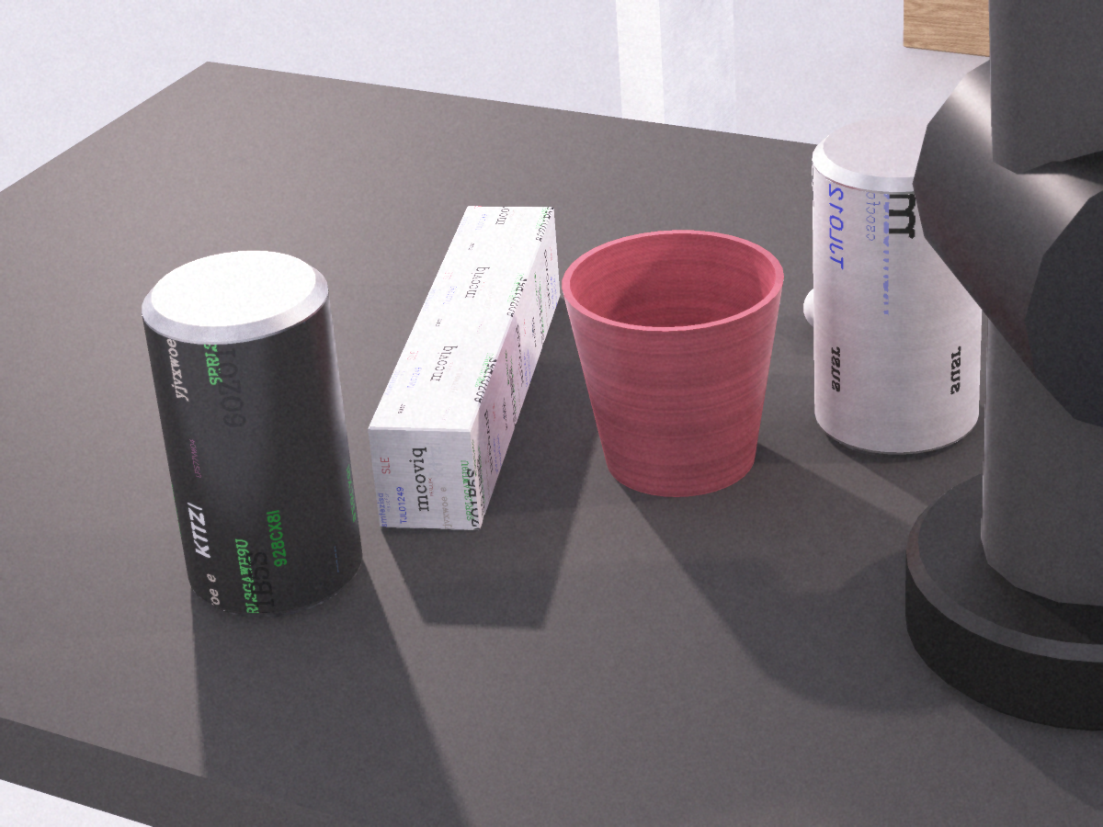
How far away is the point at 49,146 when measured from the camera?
11.407ft

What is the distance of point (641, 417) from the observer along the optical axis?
881 mm

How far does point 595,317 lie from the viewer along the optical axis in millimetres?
864

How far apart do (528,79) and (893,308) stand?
2.75m

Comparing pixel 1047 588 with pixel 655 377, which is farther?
pixel 655 377

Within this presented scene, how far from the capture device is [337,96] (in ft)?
4.22

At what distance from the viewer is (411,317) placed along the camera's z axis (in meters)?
1.05

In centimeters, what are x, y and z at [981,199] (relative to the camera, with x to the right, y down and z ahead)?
(13.4, -6.6, 71.6)

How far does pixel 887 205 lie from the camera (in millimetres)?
858

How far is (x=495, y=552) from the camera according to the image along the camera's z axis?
877 mm

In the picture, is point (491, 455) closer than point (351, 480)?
No

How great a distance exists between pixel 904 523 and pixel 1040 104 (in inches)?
9.22

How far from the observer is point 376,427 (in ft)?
2.87

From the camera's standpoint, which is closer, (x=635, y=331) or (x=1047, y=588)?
(x=1047, y=588)

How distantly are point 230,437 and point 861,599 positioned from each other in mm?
234

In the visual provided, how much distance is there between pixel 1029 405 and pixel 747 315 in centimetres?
14.9

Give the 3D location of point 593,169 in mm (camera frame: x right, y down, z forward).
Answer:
(21, -125, 1178)
